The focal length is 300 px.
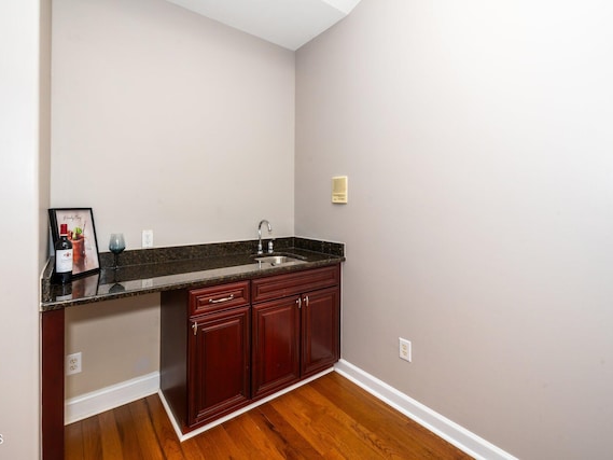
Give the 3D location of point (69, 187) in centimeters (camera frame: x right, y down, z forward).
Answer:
(-139, -25, 181)

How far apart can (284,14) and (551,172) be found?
203 cm

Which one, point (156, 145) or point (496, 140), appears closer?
point (496, 140)

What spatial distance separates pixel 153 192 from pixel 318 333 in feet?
5.06

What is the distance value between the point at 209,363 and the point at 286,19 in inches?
96.4

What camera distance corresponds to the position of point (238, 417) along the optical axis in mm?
1871

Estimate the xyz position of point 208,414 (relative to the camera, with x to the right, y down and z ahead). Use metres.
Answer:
(-0.56, 1.05, 1.73)

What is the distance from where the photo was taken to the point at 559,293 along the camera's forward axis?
1298 millimetres

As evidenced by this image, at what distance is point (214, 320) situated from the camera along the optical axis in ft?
5.70

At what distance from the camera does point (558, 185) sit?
128cm

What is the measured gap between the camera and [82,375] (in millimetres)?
1857

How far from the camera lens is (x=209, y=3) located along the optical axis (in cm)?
212

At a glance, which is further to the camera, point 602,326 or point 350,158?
point 350,158

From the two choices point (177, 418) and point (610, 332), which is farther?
point (177, 418)

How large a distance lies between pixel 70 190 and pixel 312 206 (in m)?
1.67

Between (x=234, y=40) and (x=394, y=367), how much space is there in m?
2.72

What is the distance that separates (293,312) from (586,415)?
5.02ft

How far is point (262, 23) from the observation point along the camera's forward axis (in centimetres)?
233

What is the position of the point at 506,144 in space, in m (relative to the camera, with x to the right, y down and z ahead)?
(0.97, -0.41, 1.44)

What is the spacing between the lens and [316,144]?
102 inches

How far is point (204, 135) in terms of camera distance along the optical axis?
7.54ft

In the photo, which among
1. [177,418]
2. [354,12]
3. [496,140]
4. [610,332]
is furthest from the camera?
[354,12]

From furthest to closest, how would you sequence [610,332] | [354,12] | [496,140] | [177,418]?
[354,12], [177,418], [496,140], [610,332]
